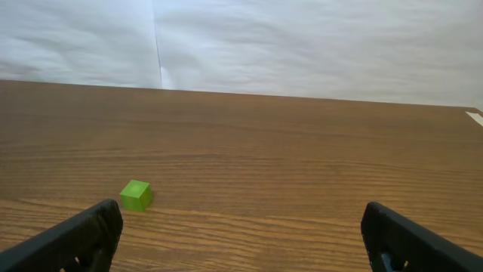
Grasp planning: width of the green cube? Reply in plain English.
To fit around the green cube, the fingers should spread 3.7 cm.
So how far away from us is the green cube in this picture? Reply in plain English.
From the lens, the green cube is about 29.7 cm away.
